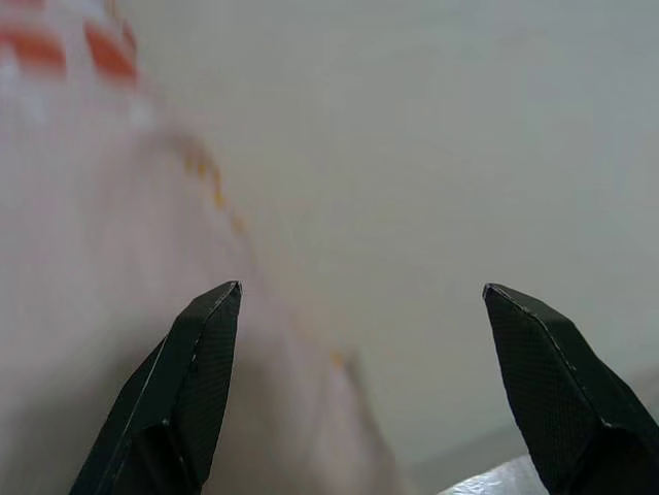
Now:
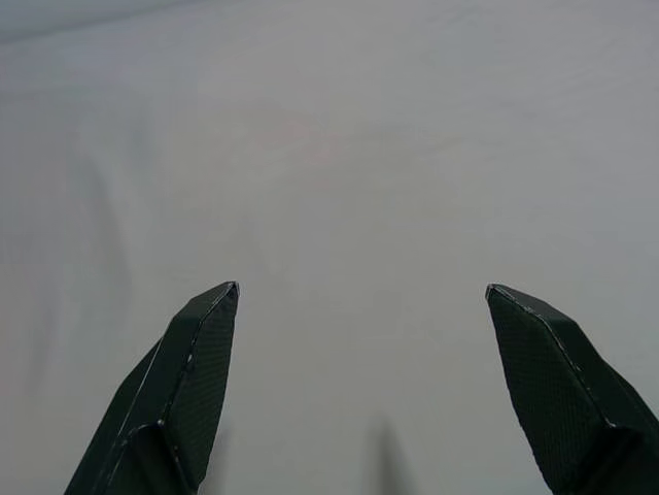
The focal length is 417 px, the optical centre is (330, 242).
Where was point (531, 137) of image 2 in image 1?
[566, 47]
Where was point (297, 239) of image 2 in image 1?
[321, 155]
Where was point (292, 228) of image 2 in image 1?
[317, 141]
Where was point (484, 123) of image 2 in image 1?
[520, 22]
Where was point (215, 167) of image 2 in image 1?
[232, 57]
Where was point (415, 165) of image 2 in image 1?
[442, 73]
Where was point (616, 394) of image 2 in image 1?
on the gripper
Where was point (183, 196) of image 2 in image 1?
[203, 93]
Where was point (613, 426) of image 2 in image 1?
on the gripper
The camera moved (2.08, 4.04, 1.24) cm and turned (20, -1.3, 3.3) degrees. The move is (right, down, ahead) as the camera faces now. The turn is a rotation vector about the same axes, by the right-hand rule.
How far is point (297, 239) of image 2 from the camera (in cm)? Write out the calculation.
In image 1: (321, 155)
Lens distortion: small
Corrected for the turn = (321, 155) rotated by (-20, 1.3, -3.3) degrees = (330, 303)
Shift in y = 303 - 239 = 64 px
Pixels from centre = 303 - 242 = 61 px
Depth = (focal length * move down - pixels from centre * move ahead) / shift = (417 * 4.04 - 61 * 1.24) / 64 = (1684.68 - 75.64) / 64 = 1609.04 / 64 = 25.1 cm
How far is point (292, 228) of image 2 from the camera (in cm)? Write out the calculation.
In image 1: (317, 141)
Lens distortion: small
Corrected for the turn = (317, 141) rotated by (-20, 1.3, -3.3) degrees = (325, 289)
Shift in y = 289 - 228 = 61 px
Pixels from centre = 289 - 242 = 47 px
Depth = (focal length * move down - pixels from centre * move ahead) / shift = (417 * 4.04 - 47 * 1.24) / 61 = (1684.68 - 58.28) / 61 = 1626.4 / 61 = 26.7 cm
